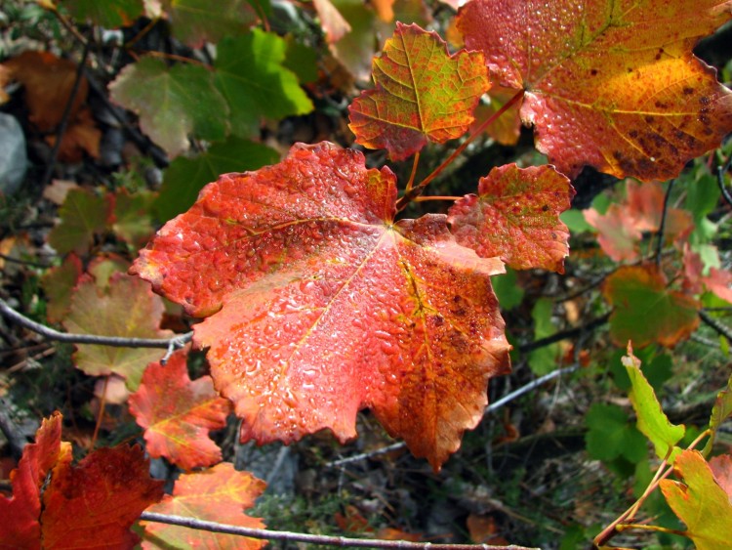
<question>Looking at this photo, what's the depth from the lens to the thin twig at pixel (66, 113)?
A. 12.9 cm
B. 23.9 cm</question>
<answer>B</answer>
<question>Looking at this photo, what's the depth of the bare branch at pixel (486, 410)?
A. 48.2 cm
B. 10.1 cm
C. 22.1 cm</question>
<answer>C</answer>
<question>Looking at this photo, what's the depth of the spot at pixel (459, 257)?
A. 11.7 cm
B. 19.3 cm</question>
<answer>A</answer>
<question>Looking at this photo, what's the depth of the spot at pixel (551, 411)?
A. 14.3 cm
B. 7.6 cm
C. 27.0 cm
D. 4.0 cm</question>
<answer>C</answer>
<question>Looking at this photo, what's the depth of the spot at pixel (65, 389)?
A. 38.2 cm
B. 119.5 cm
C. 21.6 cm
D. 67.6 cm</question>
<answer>C</answer>
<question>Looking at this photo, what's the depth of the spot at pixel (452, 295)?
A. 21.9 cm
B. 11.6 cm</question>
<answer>B</answer>
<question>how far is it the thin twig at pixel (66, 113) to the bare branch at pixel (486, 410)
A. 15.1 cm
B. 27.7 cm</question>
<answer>A</answer>
